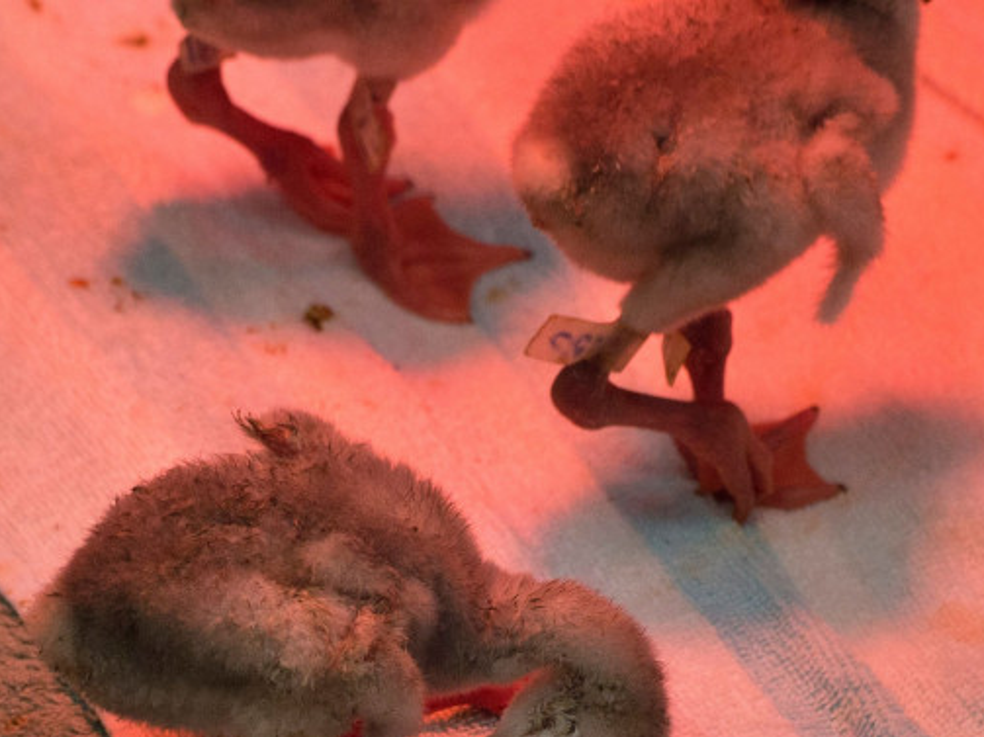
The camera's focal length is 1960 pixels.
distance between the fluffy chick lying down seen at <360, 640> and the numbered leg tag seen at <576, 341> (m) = 0.112
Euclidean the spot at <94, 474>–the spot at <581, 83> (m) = 0.167
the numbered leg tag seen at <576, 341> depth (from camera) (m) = 0.466
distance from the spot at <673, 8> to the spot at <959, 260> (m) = 0.174
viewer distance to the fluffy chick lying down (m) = 0.387
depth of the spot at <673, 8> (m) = 0.447
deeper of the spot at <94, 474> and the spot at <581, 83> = spot at <94, 474>
